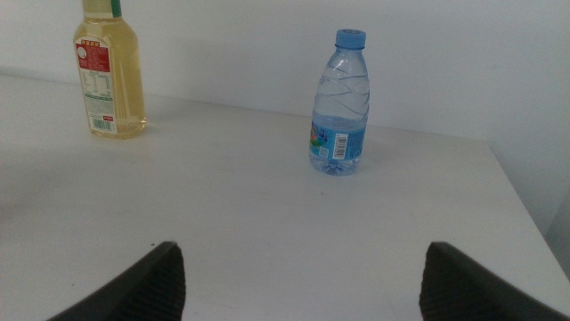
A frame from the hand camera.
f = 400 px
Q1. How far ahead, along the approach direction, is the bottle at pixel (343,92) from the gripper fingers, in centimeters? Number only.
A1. 34.5

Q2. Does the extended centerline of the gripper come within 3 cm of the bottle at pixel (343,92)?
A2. No

